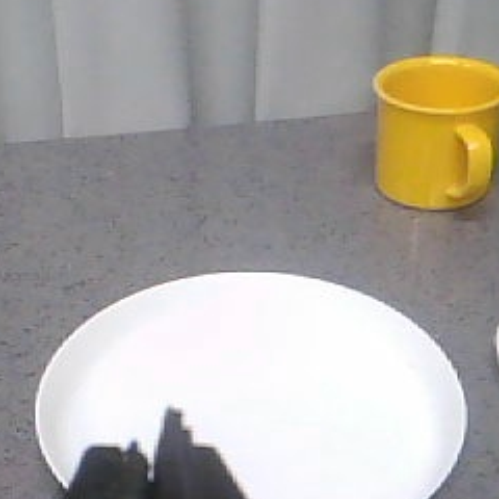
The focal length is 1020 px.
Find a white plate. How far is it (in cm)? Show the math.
Position in the image: (323, 394)
Opposite edges: (68, 340), (450, 468)
Size in pixels = √((450 − 68)² + (468 − 340)²) = 403 px
Physical size ≈ 18.5 cm
Depth = focal length × physical size / size in pixels = 1020 × 18.5 / 403 = 46.8 cm
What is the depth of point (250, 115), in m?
0.715
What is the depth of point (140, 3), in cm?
65.3
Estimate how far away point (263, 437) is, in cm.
45.3
